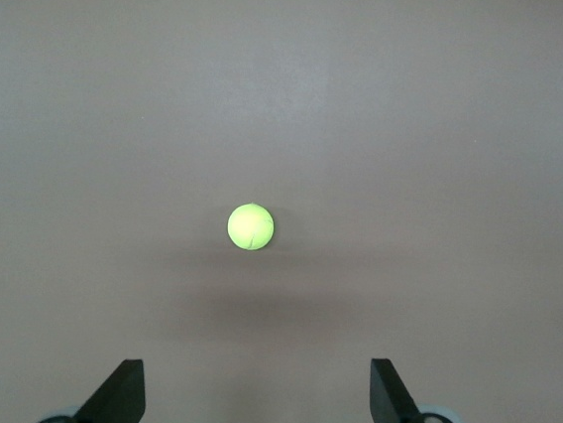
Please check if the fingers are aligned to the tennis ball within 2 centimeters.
No
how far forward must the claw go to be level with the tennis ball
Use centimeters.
36.8
